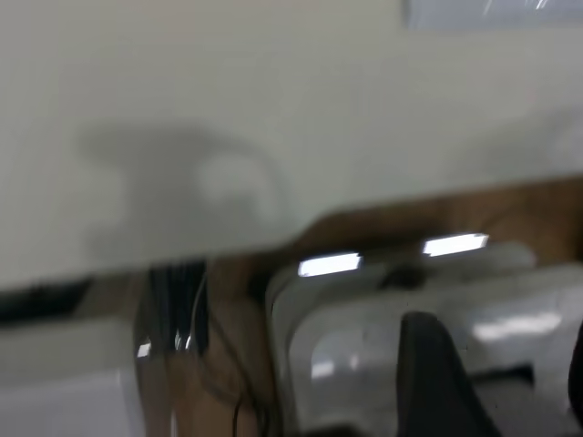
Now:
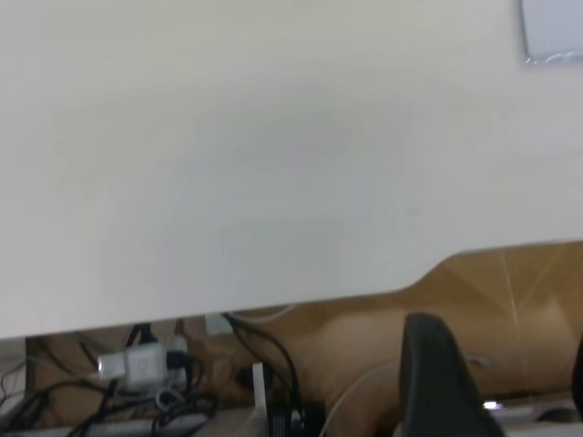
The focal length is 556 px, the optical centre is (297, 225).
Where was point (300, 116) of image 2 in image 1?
[172, 65]
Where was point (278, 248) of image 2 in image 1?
[155, 211]
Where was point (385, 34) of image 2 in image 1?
out of view
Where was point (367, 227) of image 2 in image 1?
[246, 188]
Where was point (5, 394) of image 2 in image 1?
out of view
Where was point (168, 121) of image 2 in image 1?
[15, 67]
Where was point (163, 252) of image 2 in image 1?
[28, 219]
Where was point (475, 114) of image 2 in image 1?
[354, 70]
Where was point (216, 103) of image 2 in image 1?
[72, 46]
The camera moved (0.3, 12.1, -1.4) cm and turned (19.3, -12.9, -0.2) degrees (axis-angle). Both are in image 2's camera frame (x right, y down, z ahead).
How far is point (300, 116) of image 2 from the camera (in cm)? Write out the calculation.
Match in image 1: (172, 65)
Lens distortion: small
Without the rotation = (172, 65) rotated by (-19.3, 12.9, 0.2) degrees = (303, 259)
Shift in y = 259 - 116 = 143 px
Pixels from centre = 259 - 225 = 34 px
Depth = (focal length × move down - pixels from centre × move ahead) / shift = (556 × 12.1 - 34 × (-1.4)) / 143 = (6727.6 - (-47.6)) / 143 = 6775.2 / 143 = 47.4 cm
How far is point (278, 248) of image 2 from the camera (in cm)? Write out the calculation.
Match in image 1: (155, 211)
Lens distortion: small
Without the rotation = (155, 211) rotated by (-19.3, 12.9, 0.2) degrees = (280, 402)
Shift in y = 402 - 248 = 154 px
Pixels from centre = 402 - 225 = 177 px
Depth = (focal length × move down - pixels from centre × move ahead) / shift = (556 × 12.1 - 177 × (-1.4)) / 154 = (6727.6 - (-247.8)) / 154 = 6975.4 / 154 = 45.3 cm
